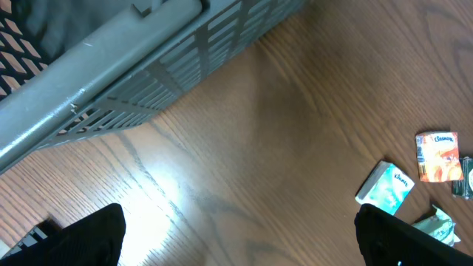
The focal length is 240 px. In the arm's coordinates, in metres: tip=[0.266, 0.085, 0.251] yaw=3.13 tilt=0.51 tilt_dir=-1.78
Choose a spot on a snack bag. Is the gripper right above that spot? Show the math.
Snack bag: pixel (437, 143)
Spot straight below the gripper: (217, 163)
Error right in the picture ≈ 0.325 m
Error up in the picture ≈ 0.033 m
Picture right, in the arm's axes = (cos(yaw), sin(yaw)) = (cos(3.13), sin(3.13)) = (-1.000, 0.012)
Picture up, in the arm's axes = (-sin(yaw), cos(yaw)) = (-0.012, -1.000)
Move = error right · picture right + error up · picture up = 0.325 · (-1.000, 0.012) + 0.033 · (-0.012, -1.000) = (-0.325, -0.029) m
New position = tip + move = (0.266, 0.085) + (-0.325, -0.029) = (-0.059, 0.056) m
Distance to move = √((-0.325)² + (-0.029)²) = 0.326 m
Lined up (within 0.02 m)? 0.326 ≥ 0.02, so no
